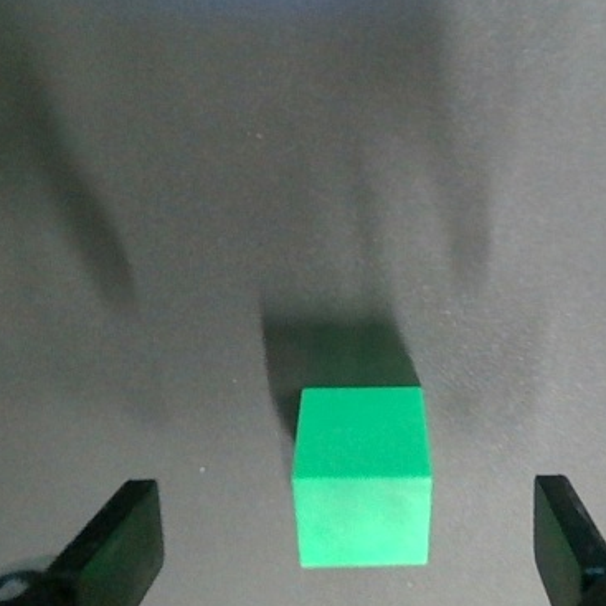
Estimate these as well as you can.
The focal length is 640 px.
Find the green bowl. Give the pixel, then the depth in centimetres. I'd need a view that shows the green bowl, and this one doesn't.
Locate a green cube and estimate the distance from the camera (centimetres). [364, 474], 15.9 cm
